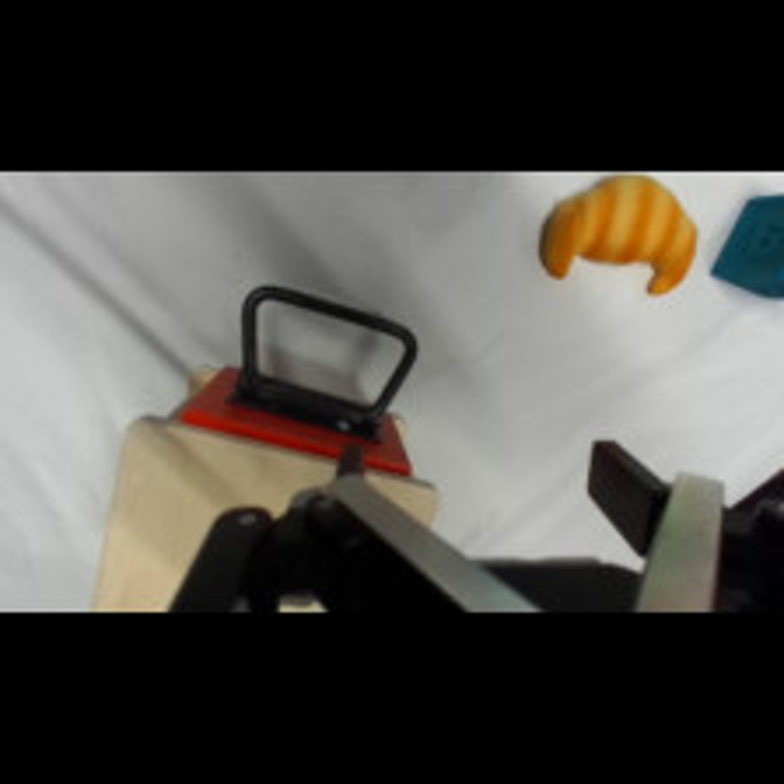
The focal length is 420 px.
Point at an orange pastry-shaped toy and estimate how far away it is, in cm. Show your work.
Position in the image: (624, 218)
Opposite edges: (550, 219), (695, 242)
Size in the image = √((695 - 550)² + (242 - 219)²) = 147 px
Real size ≈ 10.1 cm
Depth = focal length · real size / size in the image = 420 · 10.1 / 147 = 28.9 cm
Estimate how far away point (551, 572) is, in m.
0.09
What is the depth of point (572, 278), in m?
0.31
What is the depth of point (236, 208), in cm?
26.3
